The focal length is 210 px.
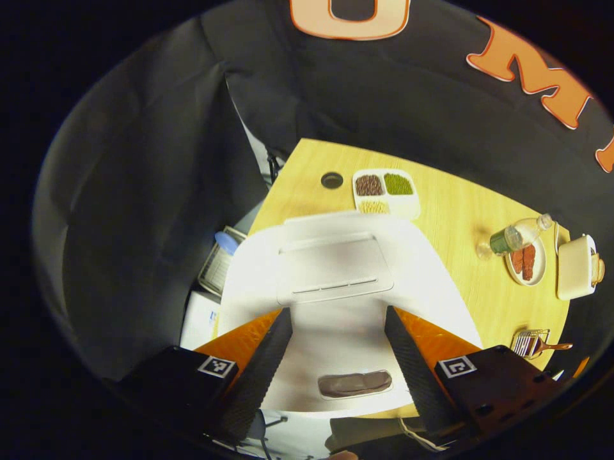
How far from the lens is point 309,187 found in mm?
500

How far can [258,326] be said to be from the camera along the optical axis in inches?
5.01

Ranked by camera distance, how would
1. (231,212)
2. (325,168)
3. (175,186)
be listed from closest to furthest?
(325,168) → (175,186) → (231,212)

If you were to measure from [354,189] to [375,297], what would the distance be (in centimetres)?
35.4

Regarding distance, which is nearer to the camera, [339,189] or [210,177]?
[339,189]

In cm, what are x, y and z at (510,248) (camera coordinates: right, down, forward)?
(40.3, 4.1, 25.5)

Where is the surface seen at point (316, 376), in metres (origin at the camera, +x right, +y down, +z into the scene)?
(0.002, 0.141, 0.132)

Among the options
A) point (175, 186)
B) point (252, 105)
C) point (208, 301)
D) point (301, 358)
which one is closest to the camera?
point (301, 358)

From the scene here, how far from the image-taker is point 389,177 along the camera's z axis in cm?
46.8

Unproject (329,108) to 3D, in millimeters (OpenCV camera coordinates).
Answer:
(57, -453, 561)

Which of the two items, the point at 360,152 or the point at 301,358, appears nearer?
the point at 301,358

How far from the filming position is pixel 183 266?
764mm

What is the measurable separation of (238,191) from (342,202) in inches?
28.88

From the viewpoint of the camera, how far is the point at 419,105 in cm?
38.1

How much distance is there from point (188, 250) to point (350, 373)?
84.7 centimetres

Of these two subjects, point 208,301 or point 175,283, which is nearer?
point 175,283

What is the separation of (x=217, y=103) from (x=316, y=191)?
0.56 m

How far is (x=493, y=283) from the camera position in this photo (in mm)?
330

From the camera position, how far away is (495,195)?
1.389ft

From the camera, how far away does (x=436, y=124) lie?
0.41m

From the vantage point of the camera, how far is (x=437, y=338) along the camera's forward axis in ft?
0.28

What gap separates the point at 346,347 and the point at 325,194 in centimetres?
40.0

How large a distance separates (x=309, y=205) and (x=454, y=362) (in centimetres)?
44.7
